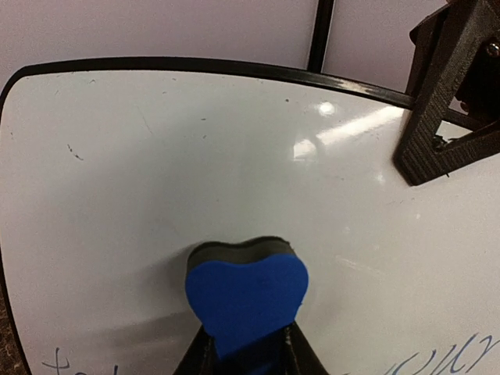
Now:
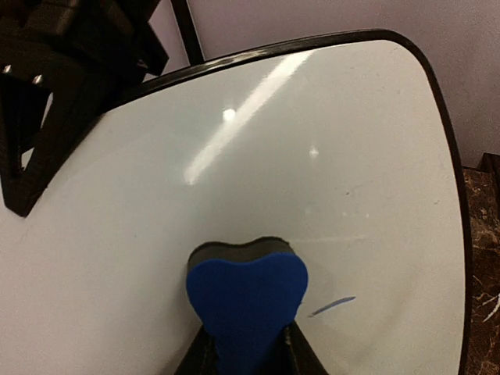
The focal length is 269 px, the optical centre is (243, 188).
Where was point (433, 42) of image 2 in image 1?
out of view
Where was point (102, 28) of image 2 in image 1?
out of view
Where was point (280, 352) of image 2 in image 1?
on the gripper
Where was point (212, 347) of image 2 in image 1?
on the gripper
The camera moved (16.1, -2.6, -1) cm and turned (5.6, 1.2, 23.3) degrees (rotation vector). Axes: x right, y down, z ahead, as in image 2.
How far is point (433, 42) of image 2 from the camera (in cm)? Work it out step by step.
Same point in image 1: out of view, so can't triangulate
Estimated depth ≈ 36.1 cm
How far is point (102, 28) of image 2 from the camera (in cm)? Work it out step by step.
Same point in image 1: out of view, so can't triangulate
Estimated depth ≈ 6.3 cm
